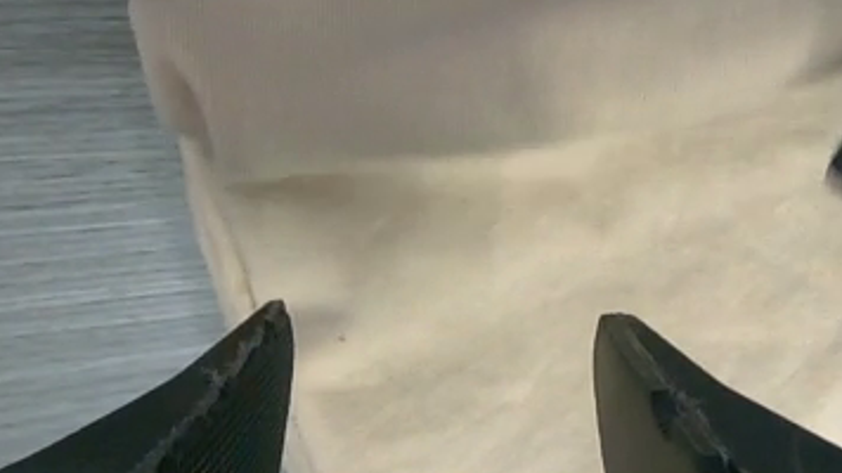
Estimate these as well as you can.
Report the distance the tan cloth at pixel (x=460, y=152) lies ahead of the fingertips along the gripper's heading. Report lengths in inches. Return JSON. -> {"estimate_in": 0.9}
